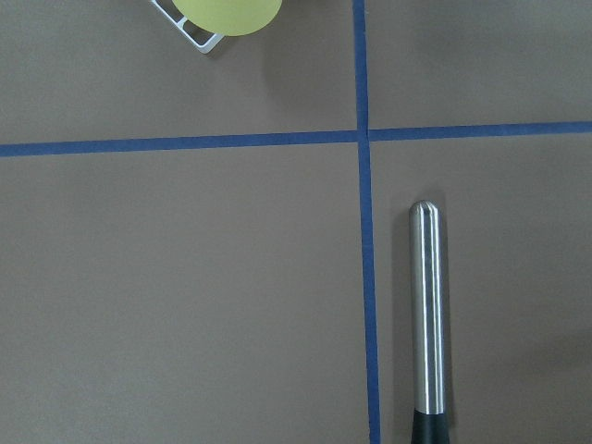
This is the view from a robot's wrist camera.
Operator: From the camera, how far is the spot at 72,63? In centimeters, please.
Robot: approximately 35.0 centimeters
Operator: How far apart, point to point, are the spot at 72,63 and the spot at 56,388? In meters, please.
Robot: approximately 0.270 meters
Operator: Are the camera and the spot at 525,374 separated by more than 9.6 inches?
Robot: yes
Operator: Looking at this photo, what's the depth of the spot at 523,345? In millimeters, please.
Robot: approximately 372 millimeters
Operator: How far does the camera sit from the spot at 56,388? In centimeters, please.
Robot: approximately 36.1 centimeters
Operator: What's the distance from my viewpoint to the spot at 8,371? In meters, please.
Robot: approximately 0.360 meters
